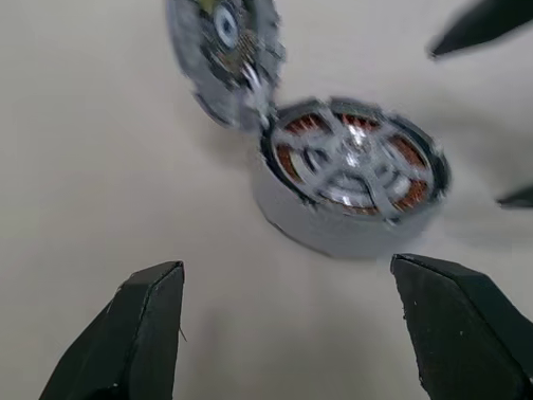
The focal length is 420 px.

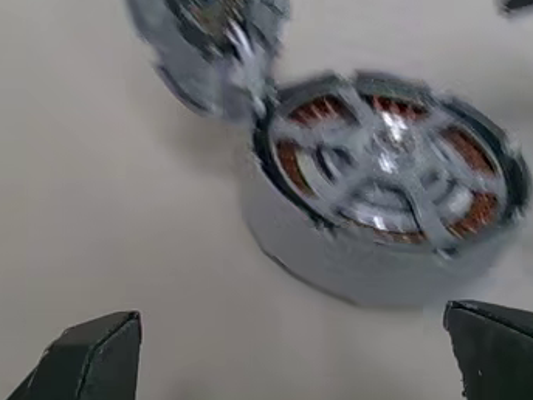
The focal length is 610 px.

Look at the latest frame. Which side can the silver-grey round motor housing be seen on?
right
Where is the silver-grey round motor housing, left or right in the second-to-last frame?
right
